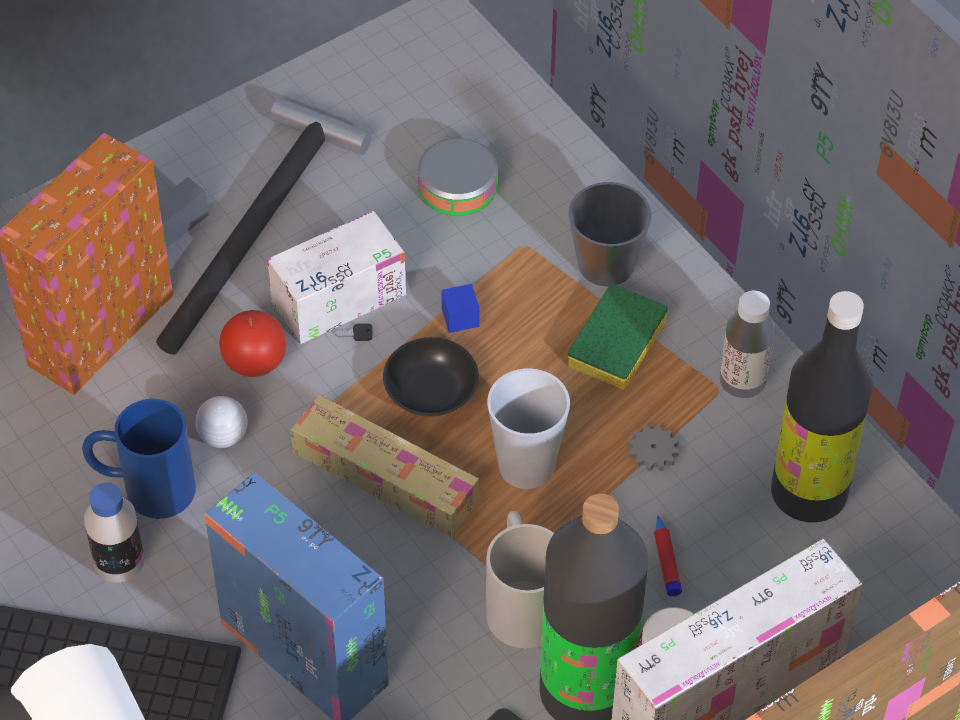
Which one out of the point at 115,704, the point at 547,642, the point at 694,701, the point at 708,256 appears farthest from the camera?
the point at 708,256

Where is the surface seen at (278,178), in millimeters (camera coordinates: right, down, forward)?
(-213, -192, 2700)

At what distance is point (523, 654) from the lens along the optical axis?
239.5 cm

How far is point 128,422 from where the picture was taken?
8.006 ft

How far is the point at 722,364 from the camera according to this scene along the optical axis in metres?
2.56

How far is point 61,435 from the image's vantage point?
8.325 ft

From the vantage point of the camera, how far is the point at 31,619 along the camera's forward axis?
239.8 centimetres

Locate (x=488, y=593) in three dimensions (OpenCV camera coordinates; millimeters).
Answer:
(8, 216, 2364)

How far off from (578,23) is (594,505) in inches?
41.79

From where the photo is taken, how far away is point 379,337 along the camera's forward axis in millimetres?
2610

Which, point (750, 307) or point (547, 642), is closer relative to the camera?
point (547, 642)

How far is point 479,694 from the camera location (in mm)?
2370

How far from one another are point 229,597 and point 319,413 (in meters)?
0.24

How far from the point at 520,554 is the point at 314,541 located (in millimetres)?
243

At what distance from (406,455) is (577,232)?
0.30m

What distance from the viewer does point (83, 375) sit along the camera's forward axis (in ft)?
8.40

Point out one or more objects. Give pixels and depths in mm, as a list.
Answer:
- gear [653, 448]: 2521 mm

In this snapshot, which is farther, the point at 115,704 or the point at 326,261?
the point at 326,261
